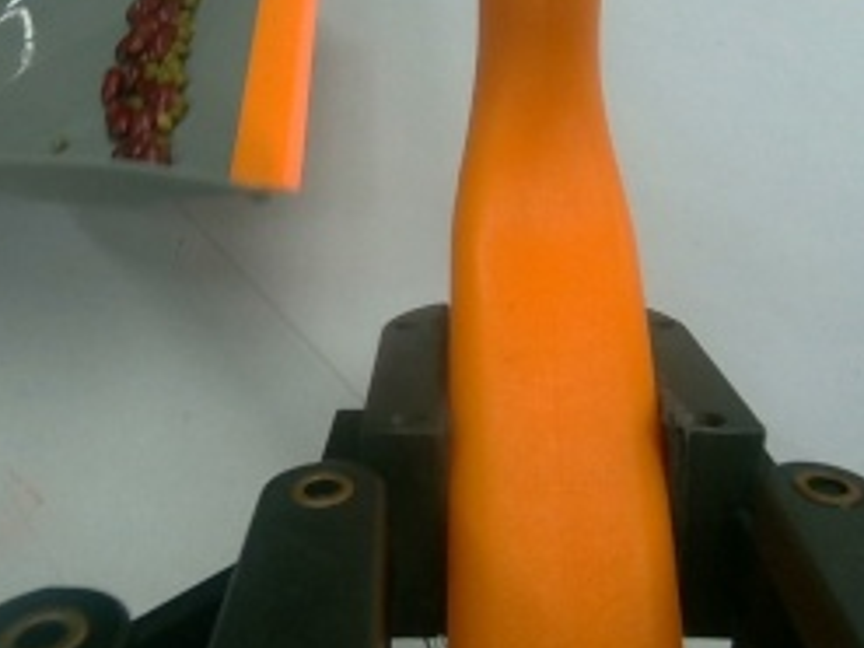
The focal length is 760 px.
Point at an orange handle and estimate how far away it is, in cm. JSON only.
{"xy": [561, 611], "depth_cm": 7.2}
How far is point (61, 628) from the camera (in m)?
0.06
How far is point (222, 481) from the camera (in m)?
0.21
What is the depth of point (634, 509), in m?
0.08
